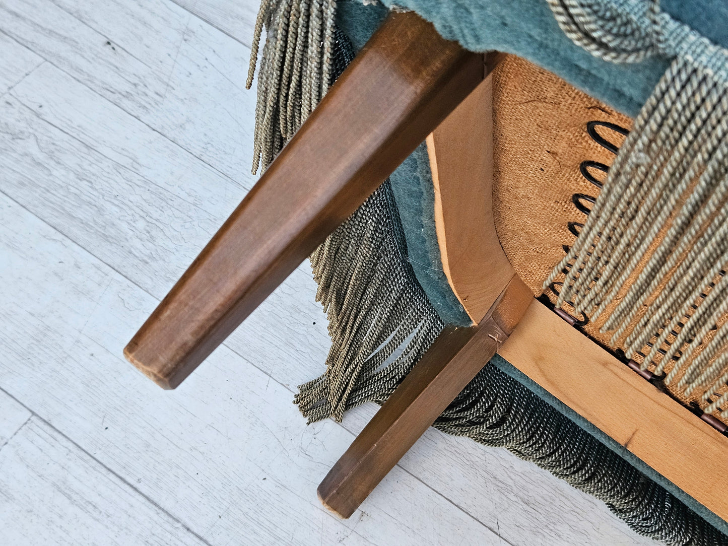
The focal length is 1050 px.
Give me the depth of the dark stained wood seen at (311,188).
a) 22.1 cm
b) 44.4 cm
b) 44.4 cm
